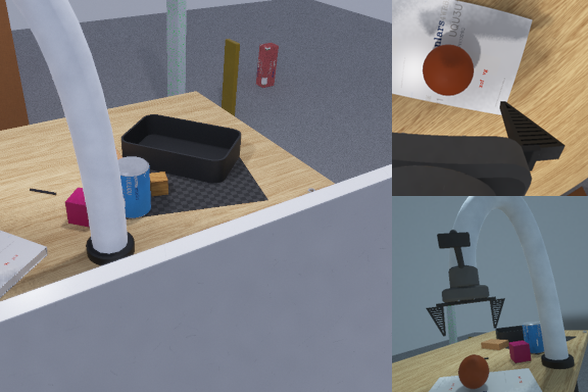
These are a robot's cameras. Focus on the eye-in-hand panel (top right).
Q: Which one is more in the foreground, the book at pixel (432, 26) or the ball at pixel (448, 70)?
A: the ball
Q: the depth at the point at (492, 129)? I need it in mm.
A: 365mm
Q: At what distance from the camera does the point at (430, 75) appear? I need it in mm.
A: 219mm
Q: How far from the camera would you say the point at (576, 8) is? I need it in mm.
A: 282mm
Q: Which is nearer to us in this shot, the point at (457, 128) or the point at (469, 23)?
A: the point at (469, 23)
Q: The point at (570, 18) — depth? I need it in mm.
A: 289mm
